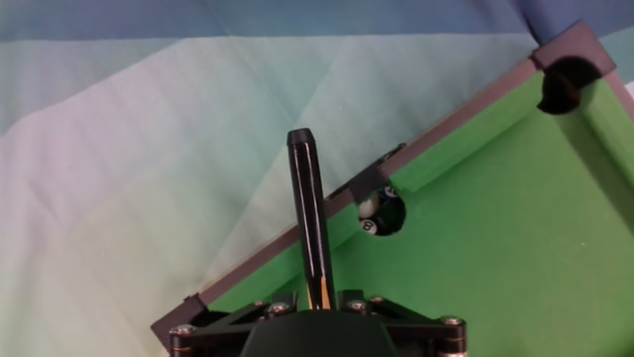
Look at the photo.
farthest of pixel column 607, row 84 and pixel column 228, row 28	pixel column 228, row 28
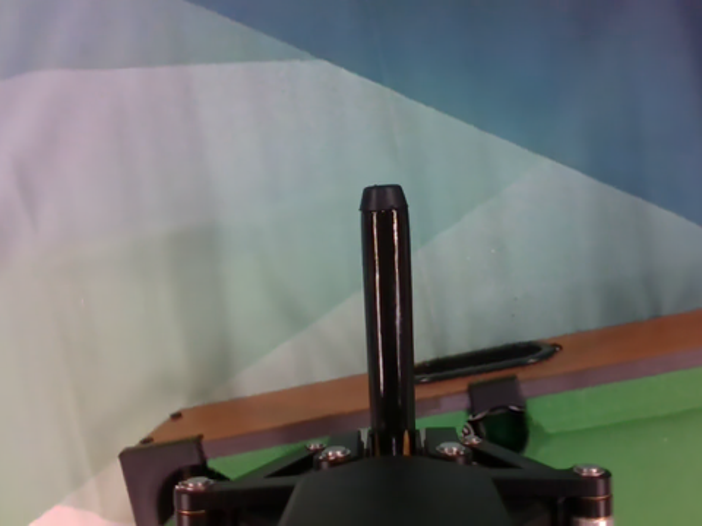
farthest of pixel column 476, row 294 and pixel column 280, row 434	pixel column 476, row 294
